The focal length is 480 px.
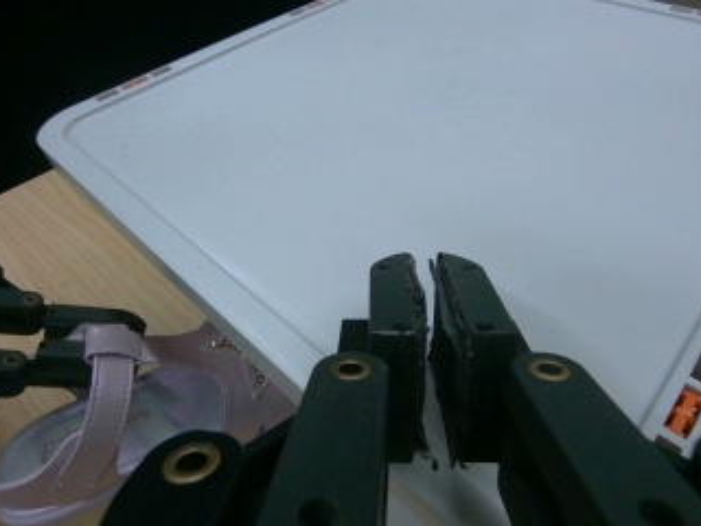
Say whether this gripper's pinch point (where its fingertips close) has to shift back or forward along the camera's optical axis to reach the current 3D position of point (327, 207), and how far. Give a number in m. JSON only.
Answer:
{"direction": "forward", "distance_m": 0.038}

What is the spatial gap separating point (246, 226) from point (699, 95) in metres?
0.17

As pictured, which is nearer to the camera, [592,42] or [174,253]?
[174,253]

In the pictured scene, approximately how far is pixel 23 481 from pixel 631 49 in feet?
0.98

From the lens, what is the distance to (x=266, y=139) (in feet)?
0.59

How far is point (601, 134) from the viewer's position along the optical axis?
160 millimetres

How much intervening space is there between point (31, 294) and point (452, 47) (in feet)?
0.71

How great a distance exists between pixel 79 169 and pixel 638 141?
0.636 ft

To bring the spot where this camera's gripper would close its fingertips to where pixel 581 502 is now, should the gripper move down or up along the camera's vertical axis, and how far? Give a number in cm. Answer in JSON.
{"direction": "down", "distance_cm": 1.8}

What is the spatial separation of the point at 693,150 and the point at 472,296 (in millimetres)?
121

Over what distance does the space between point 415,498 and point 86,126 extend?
194 mm

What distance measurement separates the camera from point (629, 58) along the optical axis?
19.5 centimetres

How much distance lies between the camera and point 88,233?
42.2cm

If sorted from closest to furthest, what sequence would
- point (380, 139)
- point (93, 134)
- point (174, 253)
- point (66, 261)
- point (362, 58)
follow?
point (174, 253)
point (380, 139)
point (93, 134)
point (362, 58)
point (66, 261)

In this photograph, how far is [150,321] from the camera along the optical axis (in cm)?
34.8

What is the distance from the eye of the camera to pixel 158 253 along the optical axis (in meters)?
0.14

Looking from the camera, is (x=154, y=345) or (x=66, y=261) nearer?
(x=154, y=345)

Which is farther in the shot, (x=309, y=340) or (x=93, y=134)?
(x=93, y=134)

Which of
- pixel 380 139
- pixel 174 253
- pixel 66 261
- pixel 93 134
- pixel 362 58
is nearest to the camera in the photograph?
pixel 174 253

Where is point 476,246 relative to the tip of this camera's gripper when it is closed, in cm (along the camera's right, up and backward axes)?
(1.9, 1.1, -1.9)

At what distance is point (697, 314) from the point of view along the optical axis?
107 millimetres

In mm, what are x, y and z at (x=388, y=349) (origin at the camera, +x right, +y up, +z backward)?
(6, -14, -75)

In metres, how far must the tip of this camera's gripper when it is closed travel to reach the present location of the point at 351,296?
0.02

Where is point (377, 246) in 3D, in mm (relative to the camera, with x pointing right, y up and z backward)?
(8, 5, -135)

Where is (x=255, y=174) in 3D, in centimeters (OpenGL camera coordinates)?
(-3.2, 3.0, -16.4)

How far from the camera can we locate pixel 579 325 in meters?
0.11

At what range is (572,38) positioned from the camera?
21.3cm
